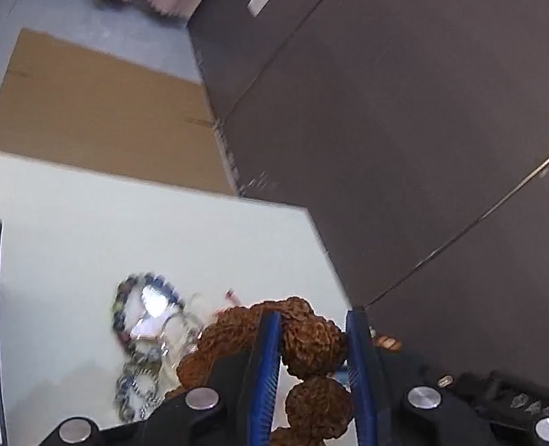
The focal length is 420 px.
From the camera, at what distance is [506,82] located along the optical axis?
645 millimetres

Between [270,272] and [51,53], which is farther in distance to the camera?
[51,53]

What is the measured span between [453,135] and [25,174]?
69.0 cm

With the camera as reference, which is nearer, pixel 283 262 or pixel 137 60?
pixel 283 262

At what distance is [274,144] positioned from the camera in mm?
1110

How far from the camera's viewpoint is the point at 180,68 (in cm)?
145.5

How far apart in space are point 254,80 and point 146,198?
0.964 meters

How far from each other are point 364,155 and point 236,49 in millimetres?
708

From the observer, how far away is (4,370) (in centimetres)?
19.6

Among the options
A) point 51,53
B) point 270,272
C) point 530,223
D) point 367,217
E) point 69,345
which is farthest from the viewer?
point 51,53

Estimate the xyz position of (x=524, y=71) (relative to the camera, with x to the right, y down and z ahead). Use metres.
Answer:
(0.436, -0.268, 0.617)

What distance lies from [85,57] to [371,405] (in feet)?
4.447

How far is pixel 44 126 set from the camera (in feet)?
2.972

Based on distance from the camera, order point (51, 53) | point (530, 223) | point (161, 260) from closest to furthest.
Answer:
point (161, 260), point (530, 223), point (51, 53)

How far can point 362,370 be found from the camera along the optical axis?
3.53 inches

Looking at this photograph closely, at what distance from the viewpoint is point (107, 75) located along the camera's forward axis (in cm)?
116.9

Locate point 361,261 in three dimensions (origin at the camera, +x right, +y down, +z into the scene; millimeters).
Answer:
(176, 79, 849)

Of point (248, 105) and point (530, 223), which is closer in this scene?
point (530, 223)

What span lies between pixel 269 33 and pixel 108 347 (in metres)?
1.161

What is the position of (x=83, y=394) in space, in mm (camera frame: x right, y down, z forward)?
(-115, 101, 219)

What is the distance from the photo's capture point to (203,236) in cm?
36.4

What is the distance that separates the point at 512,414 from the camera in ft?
0.515

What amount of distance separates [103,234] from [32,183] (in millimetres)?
69
